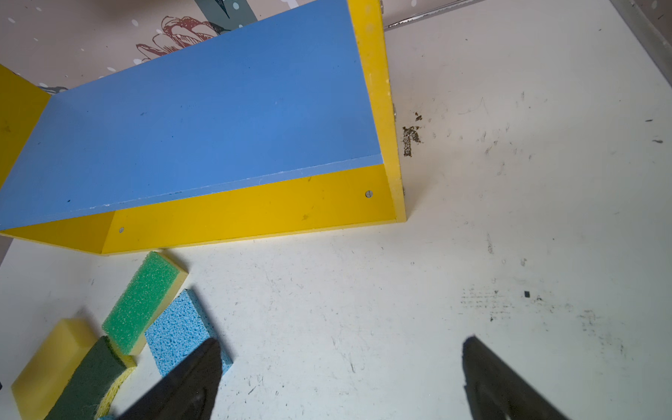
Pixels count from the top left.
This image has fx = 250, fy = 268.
depth at point (126, 223) (millimeters): 439
Distance (point (158, 355), point (503, 49)) (millimeters): 604
point (122, 232) range from camera (millimeters): 435
more remote of point (591, 377) and point (158, 355): point (158, 355)
extra depth of point (503, 49) over point (413, 237) (millimeters): 51
dist point (369, 22) to point (122, 232) (millimeters): 513
depth reading for point (369, 22) (millimeters): 100
